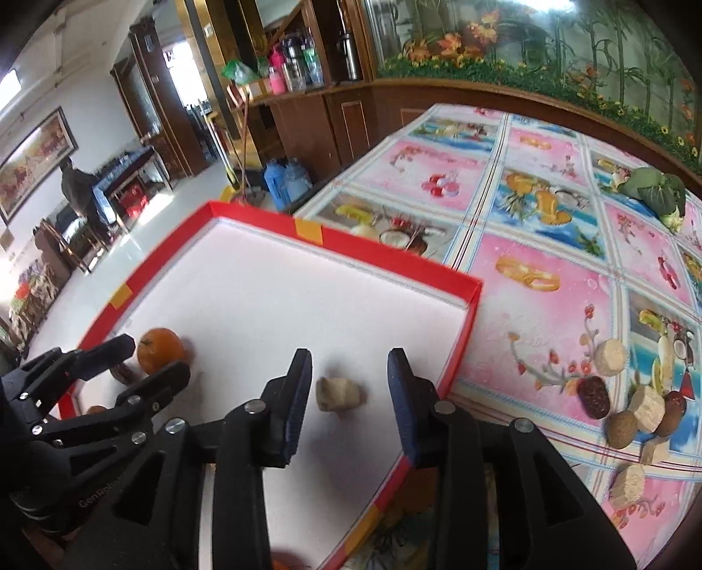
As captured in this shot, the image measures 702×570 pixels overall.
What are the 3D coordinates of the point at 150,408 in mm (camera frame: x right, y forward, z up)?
(-96, 96, -58)

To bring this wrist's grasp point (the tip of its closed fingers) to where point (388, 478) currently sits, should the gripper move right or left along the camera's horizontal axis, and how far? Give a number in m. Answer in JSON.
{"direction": "right", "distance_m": 0.018}

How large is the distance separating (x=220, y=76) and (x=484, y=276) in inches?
82.01

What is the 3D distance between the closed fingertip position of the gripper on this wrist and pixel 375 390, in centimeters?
2.2

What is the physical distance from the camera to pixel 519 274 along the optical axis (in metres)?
0.170

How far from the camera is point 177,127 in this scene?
7.912 ft

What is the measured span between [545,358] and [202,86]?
245.6cm

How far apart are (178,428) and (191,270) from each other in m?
0.189

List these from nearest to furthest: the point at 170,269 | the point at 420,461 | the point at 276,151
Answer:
the point at 420,461 → the point at 170,269 → the point at 276,151

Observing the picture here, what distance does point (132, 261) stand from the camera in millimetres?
1899

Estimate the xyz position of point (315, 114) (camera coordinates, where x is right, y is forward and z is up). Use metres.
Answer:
(-0.167, 1.166, 0.895)

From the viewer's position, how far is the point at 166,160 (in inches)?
110.81

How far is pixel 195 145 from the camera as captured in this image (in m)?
2.751

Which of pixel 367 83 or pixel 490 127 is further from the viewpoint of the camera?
pixel 367 83

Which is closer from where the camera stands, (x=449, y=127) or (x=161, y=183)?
(x=449, y=127)

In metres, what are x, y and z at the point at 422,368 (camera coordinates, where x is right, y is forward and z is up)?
(0.040, 0.138, -0.043)

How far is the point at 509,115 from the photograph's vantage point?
34.5cm

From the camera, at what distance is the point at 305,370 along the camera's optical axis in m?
0.106

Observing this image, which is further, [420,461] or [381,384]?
[381,384]

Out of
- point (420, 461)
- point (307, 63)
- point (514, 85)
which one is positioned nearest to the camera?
point (420, 461)

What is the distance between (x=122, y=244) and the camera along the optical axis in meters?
2.253

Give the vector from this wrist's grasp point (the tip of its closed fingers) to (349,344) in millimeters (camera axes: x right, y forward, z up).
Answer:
(0, 24, 5)

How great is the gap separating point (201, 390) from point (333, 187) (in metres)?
0.224

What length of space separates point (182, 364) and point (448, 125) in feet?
1.541

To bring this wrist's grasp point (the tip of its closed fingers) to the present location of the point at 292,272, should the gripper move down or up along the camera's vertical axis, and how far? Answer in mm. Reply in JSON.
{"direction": "up", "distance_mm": 49}

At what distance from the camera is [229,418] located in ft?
0.231

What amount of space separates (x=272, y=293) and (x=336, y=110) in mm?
1301
